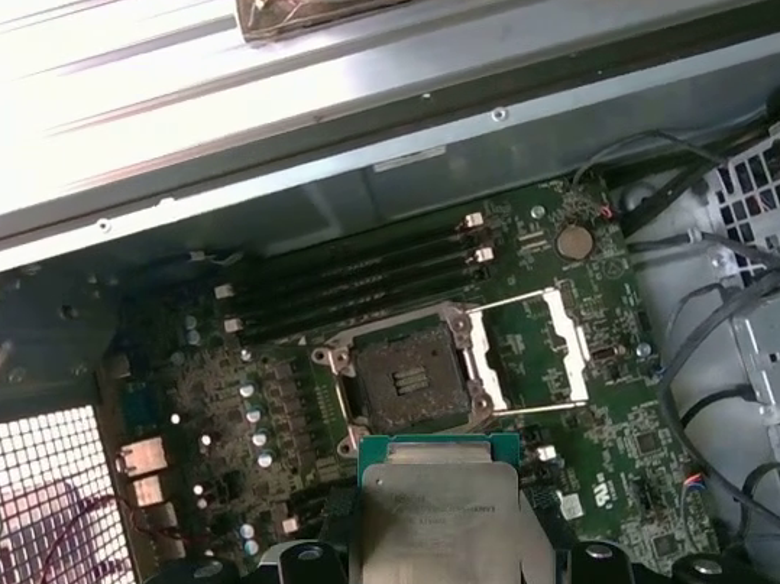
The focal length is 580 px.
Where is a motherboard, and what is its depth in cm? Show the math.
Location: (482, 317)
Endpoints: (153, 490), (659, 363)
Apparent span = √((659 − 153)² + (490 − 363)²) = 522 px
Actual span ≈ 28.5 cm
Depth = focal length × actual span ÷ apparent span = 580 × 28.5 ÷ 522 = 31.7 cm
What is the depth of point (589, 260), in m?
0.337
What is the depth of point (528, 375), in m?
0.333
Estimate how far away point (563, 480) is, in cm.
32.8
